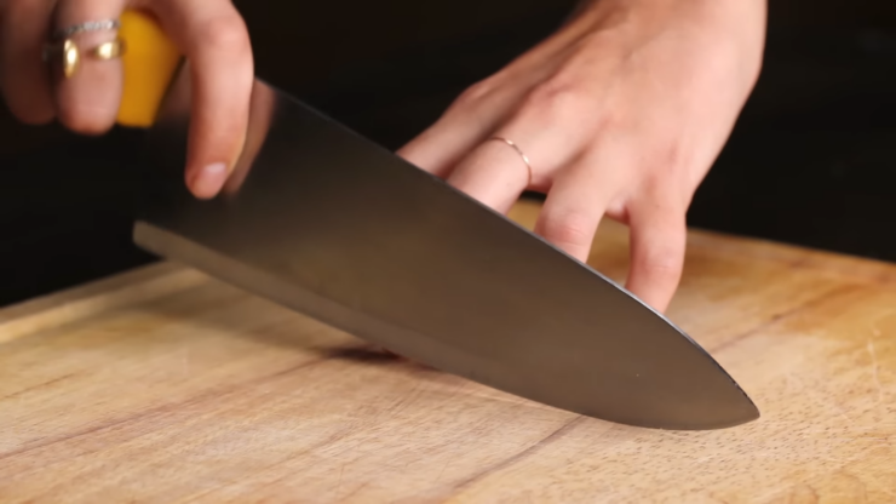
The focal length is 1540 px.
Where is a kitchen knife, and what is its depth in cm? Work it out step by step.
Position in the image: (409, 259)
Edges: (119, 119), (748, 419)
Size in pixels = √((748 − 119)² + (419 − 119)²) = 697 px
Physical size ≈ 21.8 cm
Distance from the camera = focal length × physical size / size in pixels = 1540 × 21.8 / 697 = 48.2 cm
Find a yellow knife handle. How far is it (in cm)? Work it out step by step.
Position in the image: (144, 68)
Edges: (142, 126), (147, 13)
Size in pixels = √((147 − 142)² + (126 − 13)²) = 113 px
Physical size ≈ 3.6 cm
Distance from the camera = focal length × physical size / size in pixels = 1540 × 3.6 / 113 = 49.1 cm
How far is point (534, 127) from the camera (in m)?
0.523
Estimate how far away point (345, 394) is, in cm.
47.6
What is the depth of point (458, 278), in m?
0.474
